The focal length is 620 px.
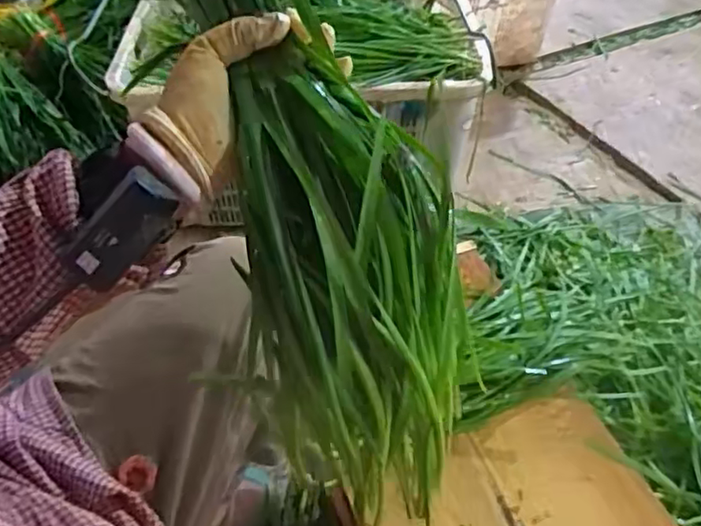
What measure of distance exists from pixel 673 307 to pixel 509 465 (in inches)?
18.96

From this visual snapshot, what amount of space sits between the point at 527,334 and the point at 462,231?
0.545 meters

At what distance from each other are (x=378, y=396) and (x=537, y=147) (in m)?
1.243

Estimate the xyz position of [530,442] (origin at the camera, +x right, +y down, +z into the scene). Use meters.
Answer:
(0.201, 0.201, 0.708)

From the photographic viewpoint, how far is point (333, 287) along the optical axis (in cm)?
37.7

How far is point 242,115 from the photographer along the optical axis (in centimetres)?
37.7

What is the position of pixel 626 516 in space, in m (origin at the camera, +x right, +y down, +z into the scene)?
(0.284, 0.259, 0.656)

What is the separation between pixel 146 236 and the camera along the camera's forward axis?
345 millimetres

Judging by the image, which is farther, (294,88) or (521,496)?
(521,496)

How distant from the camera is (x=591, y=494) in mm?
672

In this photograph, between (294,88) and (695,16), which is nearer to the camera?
(294,88)

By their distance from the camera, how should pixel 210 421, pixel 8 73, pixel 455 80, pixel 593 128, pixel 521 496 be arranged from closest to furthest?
pixel 210 421 < pixel 521 496 < pixel 455 80 < pixel 8 73 < pixel 593 128

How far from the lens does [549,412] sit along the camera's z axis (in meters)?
0.730

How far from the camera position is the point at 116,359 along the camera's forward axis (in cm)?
52.9

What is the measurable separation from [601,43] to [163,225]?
186.6 cm

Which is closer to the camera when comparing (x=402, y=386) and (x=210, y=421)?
(x=402, y=386)

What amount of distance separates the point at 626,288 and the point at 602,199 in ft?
1.200

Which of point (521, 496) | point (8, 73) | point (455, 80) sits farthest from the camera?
point (8, 73)

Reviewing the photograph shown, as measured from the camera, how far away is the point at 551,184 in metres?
1.397

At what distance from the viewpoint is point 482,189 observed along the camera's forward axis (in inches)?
54.47

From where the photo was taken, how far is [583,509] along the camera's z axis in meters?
0.661

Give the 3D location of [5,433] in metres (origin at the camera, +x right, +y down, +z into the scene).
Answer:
(-0.260, 0.127, 0.468)

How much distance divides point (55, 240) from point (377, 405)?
220mm
